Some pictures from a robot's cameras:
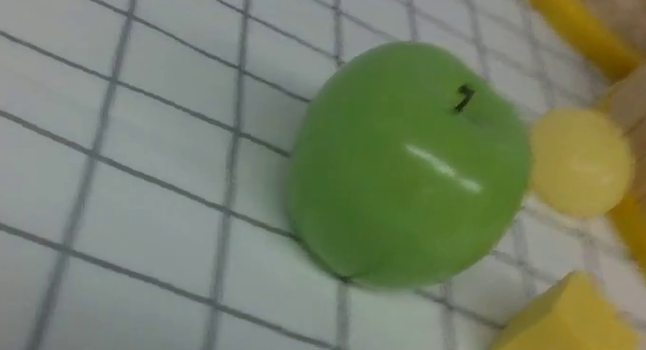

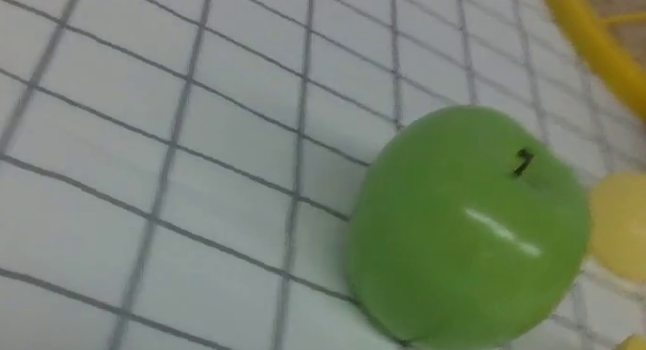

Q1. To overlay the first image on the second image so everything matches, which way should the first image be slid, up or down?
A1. down

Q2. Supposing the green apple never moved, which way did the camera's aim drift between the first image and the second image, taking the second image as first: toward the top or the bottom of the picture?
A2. the bottom

